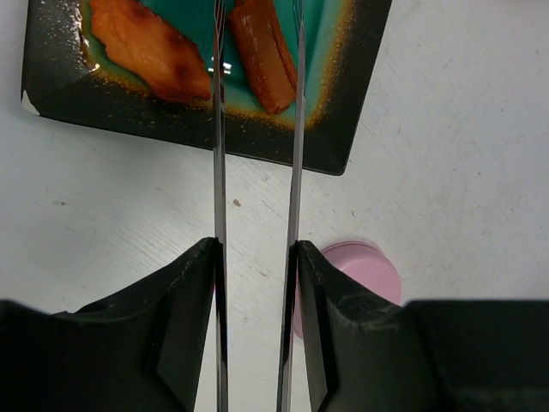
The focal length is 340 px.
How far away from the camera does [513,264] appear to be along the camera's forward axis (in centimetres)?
39.3

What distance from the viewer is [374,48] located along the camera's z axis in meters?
0.234

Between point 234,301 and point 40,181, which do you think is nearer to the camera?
point 40,181

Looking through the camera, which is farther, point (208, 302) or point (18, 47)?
point (18, 47)

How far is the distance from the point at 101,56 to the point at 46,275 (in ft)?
0.497

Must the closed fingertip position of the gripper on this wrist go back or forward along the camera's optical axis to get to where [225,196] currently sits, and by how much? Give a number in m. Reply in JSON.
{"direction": "forward", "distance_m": 0.102}

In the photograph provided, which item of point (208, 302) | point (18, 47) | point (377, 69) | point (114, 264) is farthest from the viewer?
point (377, 69)

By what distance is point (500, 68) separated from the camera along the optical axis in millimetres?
308

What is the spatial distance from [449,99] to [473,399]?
32.6 cm

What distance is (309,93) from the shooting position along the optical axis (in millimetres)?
241

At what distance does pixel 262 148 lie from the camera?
0.231m

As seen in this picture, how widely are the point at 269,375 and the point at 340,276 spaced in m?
0.261

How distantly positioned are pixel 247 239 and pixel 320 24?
16.6 centimetres

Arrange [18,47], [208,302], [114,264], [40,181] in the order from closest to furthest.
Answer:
[208,302] < [18,47] < [40,181] < [114,264]

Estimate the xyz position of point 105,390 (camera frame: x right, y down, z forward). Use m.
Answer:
(-0.029, 0.033, 0.060)

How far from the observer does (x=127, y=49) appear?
18.2cm

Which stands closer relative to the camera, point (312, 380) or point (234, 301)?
point (312, 380)

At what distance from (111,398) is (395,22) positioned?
0.982 feet

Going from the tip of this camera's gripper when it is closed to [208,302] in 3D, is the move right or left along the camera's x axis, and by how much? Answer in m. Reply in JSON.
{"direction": "left", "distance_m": 0.020}

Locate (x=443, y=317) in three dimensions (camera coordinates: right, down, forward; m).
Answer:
(0.018, 0.011, 0.034)

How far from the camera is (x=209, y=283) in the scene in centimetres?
14.3

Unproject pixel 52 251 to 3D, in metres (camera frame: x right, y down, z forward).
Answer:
(-0.147, 0.029, 0.228)

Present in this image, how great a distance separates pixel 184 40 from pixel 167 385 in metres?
0.184

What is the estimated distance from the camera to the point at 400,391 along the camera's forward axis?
0.045 m

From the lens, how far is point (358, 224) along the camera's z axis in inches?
11.97

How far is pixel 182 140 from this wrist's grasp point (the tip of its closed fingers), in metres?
0.098

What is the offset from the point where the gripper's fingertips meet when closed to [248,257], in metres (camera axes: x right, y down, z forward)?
(-0.011, 0.023, 0.128)
